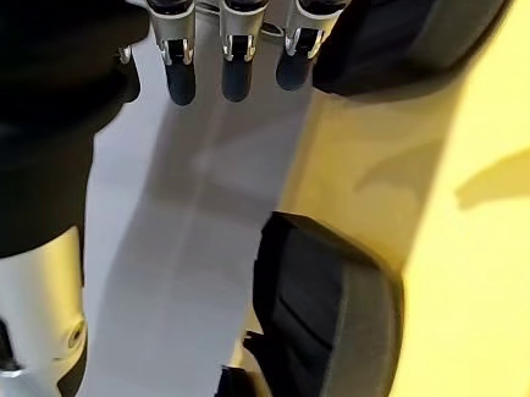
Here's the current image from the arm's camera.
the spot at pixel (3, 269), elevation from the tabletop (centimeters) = 19.8
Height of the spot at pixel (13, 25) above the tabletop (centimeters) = 20.0
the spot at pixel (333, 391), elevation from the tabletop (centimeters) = 4.1
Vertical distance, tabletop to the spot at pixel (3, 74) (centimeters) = 20.0
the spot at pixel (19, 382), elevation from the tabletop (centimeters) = 19.4
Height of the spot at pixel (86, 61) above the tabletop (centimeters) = 19.2
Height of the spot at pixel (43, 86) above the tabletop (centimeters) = 19.6
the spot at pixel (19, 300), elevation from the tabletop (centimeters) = 19.5
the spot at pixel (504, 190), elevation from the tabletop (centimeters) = 0.0
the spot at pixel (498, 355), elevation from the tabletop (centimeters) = 0.0
